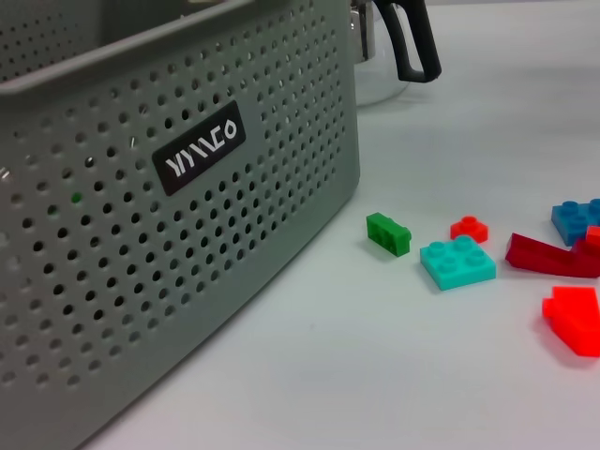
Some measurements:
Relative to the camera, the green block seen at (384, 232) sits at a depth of 35.0 cm.
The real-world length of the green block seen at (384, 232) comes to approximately 3.3 cm.
